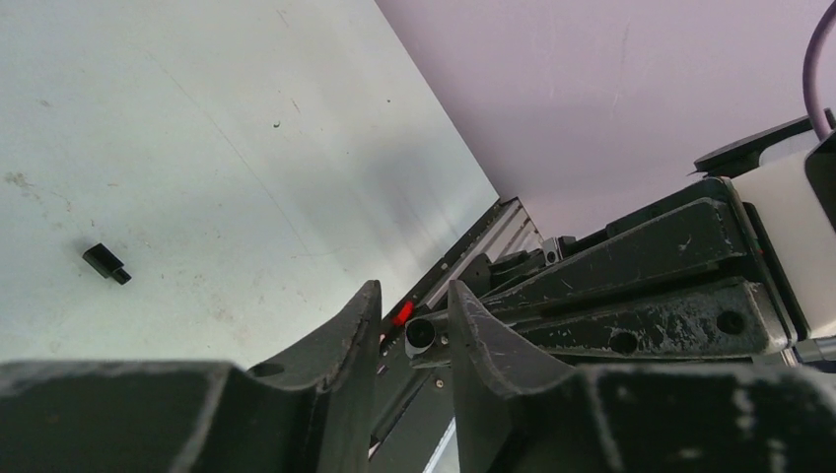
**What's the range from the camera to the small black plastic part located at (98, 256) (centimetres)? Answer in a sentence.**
The image puts the small black plastic part located at (98, 256) at a depth of 30.6 cm.

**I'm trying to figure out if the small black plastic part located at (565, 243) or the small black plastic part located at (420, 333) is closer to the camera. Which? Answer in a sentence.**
Of the two, the small black plastic part located at (565, 243) and the small black plastic part located at (420, 333), the one nearest the camera is the small black plastic part located at (420, 333).

